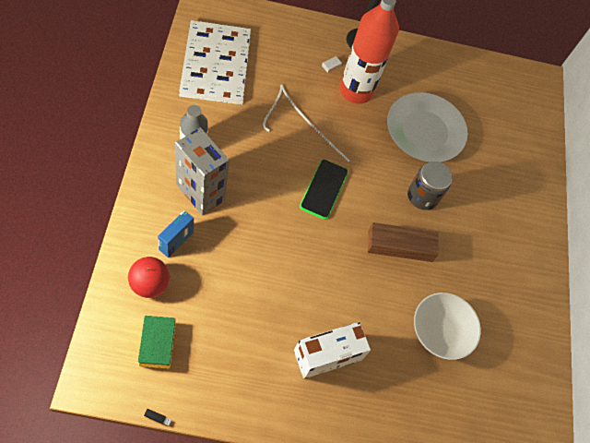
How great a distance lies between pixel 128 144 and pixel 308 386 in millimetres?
1327

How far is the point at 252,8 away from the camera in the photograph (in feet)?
5.931

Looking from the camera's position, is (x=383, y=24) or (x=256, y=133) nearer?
(x=383, y=24)

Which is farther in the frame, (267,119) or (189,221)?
(267,119)

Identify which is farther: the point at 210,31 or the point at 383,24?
the point at 210,31

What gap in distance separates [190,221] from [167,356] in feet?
0.917

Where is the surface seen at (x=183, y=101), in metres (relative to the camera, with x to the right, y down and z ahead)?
(-0.265, -0.287, 1.650)

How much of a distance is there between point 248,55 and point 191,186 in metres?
0.447

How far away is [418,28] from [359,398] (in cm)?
188.6

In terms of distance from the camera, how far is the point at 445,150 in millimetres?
1682

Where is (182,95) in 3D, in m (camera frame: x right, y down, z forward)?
(-0.270, -0.301, 1.654)

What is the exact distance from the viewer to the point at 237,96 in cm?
165.6

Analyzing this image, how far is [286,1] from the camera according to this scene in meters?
2.803

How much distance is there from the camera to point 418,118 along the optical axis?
1722 millimetres

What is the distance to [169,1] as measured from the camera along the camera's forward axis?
2.716 m

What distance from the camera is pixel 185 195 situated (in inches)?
60.39

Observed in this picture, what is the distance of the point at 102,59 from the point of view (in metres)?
2.550
